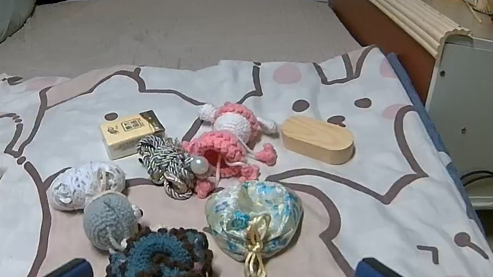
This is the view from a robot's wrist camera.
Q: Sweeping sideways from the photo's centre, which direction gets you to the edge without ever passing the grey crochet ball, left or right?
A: right
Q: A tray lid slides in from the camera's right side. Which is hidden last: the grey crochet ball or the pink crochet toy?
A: the grey crochet ball
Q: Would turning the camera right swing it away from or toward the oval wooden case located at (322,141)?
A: toward
